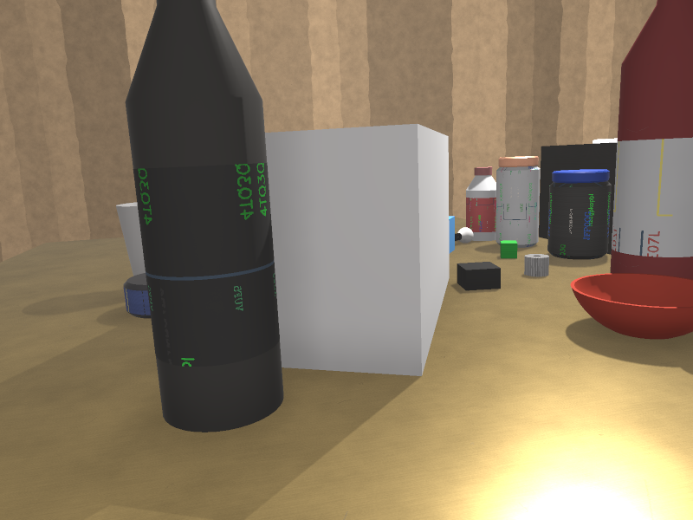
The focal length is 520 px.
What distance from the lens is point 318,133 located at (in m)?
0.35

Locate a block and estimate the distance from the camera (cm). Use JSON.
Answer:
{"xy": [478, 276], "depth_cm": 58.0}

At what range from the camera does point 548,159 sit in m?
1.31

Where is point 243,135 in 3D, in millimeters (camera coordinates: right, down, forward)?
(-56, -67, 284)

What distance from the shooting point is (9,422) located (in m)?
0.32

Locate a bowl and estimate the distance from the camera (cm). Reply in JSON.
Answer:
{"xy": [638, 294], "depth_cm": 47.5}

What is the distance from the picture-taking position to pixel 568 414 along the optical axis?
303 millimetres

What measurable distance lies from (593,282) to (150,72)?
0.41m

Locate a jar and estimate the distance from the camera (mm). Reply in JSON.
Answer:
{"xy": [518, 200], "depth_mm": 802}

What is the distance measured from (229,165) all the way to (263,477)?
16.0cm

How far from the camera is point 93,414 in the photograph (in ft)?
1.08

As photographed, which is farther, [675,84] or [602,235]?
[602,235]

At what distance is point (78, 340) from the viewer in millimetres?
473

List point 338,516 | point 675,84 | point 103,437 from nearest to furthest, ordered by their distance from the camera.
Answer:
point 338,516
point 103,437
point 675,84

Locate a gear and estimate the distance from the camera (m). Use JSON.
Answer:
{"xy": [536, 265], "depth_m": 0.629}

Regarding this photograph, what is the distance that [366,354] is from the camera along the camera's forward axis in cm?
37.1

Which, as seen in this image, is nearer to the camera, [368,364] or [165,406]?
[165,406]

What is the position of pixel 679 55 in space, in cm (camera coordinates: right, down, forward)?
(30.7, -18.9, 48.4)

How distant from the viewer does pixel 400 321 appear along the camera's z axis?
36.0 cm

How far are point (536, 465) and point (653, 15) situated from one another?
47.4 cm

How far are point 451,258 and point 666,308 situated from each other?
15.50 inches
